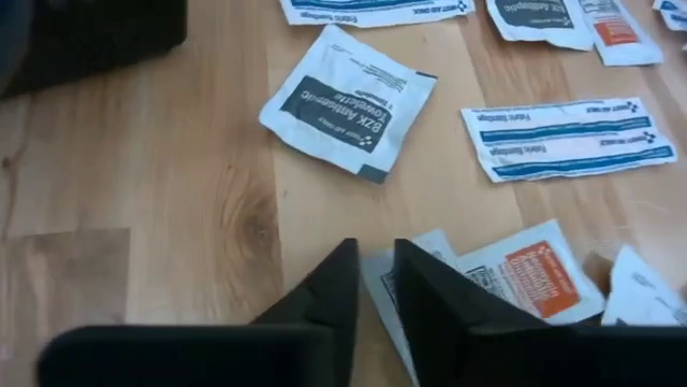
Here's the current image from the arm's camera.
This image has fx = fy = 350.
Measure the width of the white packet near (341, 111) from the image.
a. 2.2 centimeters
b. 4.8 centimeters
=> b. 4.8 centimeters
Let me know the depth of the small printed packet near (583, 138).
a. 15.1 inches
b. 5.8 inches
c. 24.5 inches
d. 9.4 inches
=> b. 5.8 inches
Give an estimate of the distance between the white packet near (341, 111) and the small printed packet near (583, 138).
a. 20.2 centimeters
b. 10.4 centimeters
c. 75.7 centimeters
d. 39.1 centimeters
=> b. 10.4 centimeters
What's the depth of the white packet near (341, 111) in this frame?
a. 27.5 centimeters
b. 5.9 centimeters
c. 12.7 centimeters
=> c. 12.7 centimeters
